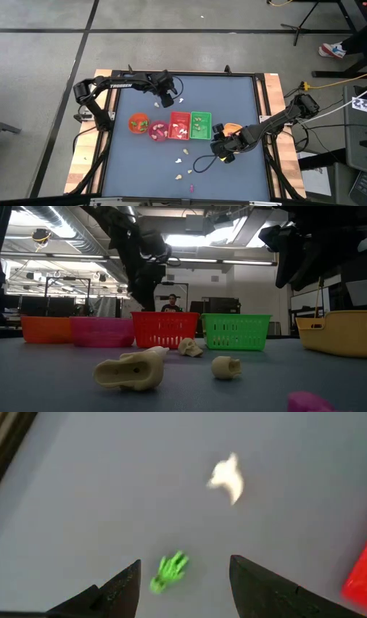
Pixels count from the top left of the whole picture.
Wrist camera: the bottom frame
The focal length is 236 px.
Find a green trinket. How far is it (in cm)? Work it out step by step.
Position in the image: (169, 571)
Edges: (159, 593), (181, 551)
Size in pixels = √((181 − 159)² + (593 − 551)²) = 47 px
Actual size ≈ 3.5 cm
Distance = focal length × actual size ÷ size in pixels = 236 × 3.5 ÷ 47 = 17.6 cm
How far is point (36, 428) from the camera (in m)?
0.211
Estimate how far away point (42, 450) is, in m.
0.208
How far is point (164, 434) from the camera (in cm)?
19.8
